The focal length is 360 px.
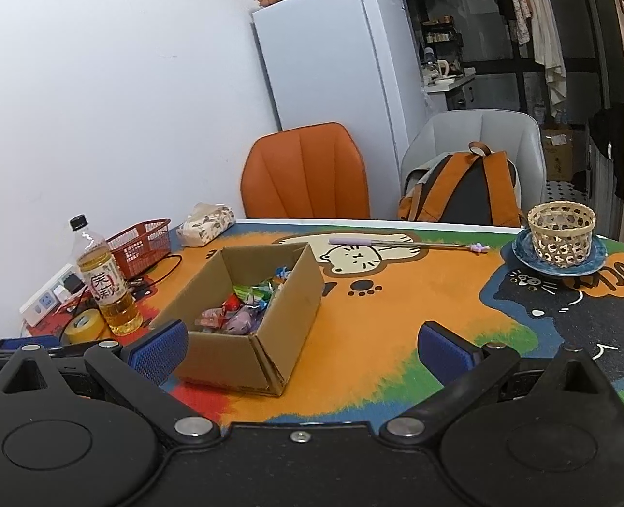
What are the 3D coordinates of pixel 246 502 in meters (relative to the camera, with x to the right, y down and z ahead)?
(-0.009, 0.035, 0.042)

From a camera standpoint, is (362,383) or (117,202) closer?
(362,383)

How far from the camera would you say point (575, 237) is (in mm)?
404

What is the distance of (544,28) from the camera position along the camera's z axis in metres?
1.691

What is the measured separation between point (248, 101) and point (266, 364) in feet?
3.984

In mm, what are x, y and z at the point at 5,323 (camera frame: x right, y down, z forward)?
(-767, 189, 652)

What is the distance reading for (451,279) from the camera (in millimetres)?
526

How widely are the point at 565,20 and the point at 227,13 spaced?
2.823 m

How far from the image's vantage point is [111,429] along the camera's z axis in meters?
0.051

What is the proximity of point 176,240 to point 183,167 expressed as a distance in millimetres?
301

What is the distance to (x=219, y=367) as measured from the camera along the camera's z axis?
38.9 centimetres

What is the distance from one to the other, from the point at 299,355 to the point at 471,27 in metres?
3.344

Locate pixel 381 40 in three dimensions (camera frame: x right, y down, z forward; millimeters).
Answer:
(249, -738, 1087)

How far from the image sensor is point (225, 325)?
448 mm

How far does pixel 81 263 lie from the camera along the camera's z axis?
51.3 cm

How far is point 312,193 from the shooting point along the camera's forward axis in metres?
1.370

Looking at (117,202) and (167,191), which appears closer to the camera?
(117,202)

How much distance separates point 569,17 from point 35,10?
11.562ft

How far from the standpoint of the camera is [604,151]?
127.1cm

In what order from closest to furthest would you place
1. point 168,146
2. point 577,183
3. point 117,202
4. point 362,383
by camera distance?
1. point 362,383
2. point 117,202
3. point 168,146
4. point 577,183

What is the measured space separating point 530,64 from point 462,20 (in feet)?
2.394

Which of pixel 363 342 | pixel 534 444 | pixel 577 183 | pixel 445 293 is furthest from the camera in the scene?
pixel 577 183

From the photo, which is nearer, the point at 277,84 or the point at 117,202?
the point at 117,202
